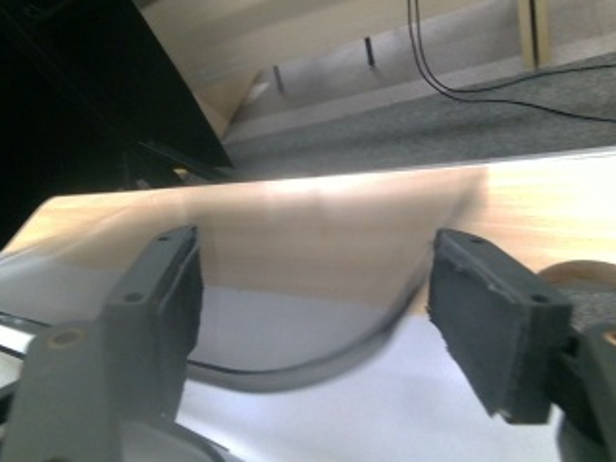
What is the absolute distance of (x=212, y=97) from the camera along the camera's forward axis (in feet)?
5.929

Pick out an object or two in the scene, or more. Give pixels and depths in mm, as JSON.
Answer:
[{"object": "round wooden disc", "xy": [613, 289], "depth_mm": 182}]

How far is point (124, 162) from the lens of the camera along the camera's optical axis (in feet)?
4.740

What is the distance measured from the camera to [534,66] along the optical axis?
3.992 feet

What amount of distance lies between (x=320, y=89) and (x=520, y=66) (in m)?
0.726

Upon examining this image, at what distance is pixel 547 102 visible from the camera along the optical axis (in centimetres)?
112.3

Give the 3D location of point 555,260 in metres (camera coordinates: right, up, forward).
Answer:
(0.108, -0.013, 0.190)

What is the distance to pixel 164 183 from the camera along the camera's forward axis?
150.9 cm

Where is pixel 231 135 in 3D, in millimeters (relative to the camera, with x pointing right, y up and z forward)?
(-332, 415, 1800)

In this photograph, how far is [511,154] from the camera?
107.0 cm

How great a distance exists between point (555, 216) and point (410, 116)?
3.947ft

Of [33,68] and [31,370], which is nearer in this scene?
[31,370]

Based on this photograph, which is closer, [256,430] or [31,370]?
[31,370]

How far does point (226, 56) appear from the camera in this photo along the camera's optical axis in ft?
4.731

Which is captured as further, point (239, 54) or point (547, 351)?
point (239, 54)

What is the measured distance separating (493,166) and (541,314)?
191 mm

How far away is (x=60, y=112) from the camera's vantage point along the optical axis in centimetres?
126.1

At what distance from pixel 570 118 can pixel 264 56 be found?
916 mm
